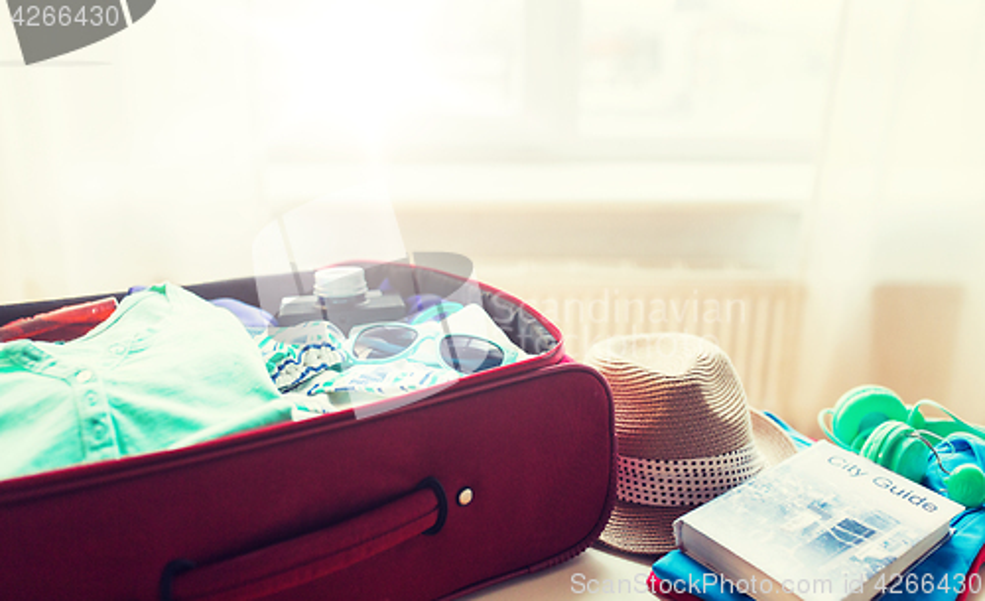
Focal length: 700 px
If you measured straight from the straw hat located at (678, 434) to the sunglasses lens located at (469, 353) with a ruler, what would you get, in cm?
It's about 18.0 centimeters.
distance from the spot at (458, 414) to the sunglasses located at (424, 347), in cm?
About 11.7 centimeters.
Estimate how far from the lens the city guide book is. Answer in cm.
It's roughly 48.7 centimeters from the lens.
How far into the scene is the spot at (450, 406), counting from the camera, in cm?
It's 45.2 centimeters away.
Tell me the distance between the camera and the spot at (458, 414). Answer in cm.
About 45.5 centimeters from the camera.
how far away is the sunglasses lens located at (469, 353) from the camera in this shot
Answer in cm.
The camera is 54.3 centimeters from the sunglasses lens located at (469, 353).
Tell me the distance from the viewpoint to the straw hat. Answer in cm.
Depth: 56.3 centimeters.
